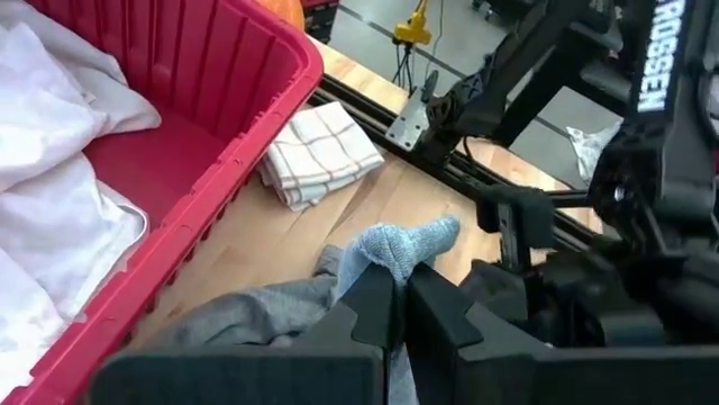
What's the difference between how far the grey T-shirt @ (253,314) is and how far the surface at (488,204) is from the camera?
approximately 7.5 cm

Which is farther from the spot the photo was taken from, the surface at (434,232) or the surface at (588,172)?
the surface at (588,172)

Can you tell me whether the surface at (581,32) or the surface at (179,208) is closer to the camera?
the surface at (179,208)

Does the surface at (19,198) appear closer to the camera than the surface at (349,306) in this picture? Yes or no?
no

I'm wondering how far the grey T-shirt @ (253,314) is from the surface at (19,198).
approximately 24.6 cm

